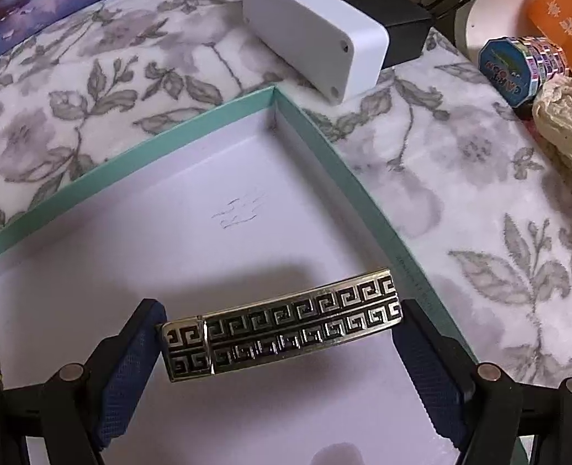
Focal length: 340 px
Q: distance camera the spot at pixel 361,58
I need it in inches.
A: Maybe 6.3 in.
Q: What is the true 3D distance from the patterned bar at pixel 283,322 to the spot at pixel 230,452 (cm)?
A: About 7.3 cm apart.
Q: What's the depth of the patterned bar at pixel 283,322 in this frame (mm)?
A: The patterned bar at pixel 283,322 sits about 105 mm away.
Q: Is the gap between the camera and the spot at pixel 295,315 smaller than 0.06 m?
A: no
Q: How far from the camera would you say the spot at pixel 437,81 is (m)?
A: Around 0.203 m.
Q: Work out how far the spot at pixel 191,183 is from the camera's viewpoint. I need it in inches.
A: Depth: 6.7 in.
